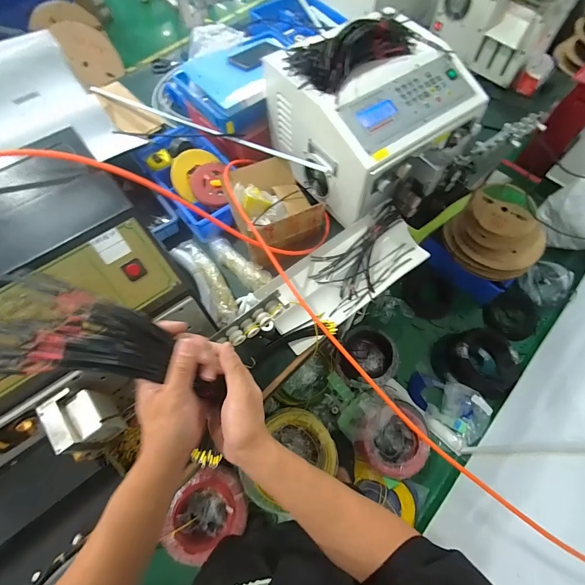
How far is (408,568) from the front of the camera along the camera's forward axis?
323 millimetres

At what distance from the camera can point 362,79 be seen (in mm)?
762

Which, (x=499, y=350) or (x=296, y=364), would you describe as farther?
(x=499, y=350)

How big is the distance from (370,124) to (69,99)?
3.102 feet

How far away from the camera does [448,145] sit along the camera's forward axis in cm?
84.4

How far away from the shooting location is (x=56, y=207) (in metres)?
0.522

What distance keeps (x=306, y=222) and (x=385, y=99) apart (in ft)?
1.092

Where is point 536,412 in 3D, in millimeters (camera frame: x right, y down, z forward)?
(838, 413, 1039)

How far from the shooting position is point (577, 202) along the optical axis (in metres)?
1.573

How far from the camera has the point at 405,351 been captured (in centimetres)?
155.2

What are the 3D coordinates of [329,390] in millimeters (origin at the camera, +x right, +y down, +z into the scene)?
(179, 465, 1483)

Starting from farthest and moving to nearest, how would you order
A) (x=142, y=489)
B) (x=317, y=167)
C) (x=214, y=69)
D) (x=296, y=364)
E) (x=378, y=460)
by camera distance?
(x=378, y=460)
(x=214, y=69)
(x=317, y=167)
(x=296, y=364)
(x=142, y=489)

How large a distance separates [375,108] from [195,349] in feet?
2.270

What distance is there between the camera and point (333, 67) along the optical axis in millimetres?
721

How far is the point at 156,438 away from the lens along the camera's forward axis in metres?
0.326

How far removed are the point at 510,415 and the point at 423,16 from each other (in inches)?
63.74

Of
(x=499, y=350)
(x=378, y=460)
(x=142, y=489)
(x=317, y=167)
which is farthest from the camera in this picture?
(x=499, y=350)

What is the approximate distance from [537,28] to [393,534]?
1.556 meters

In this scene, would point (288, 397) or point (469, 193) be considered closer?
point (469, 193)

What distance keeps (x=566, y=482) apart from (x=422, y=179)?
80.5 cm

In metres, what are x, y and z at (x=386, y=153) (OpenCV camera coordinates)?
(0.208, -0.302, 0.707)

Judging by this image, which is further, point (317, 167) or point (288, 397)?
point (288, 397)

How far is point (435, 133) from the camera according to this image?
759mm
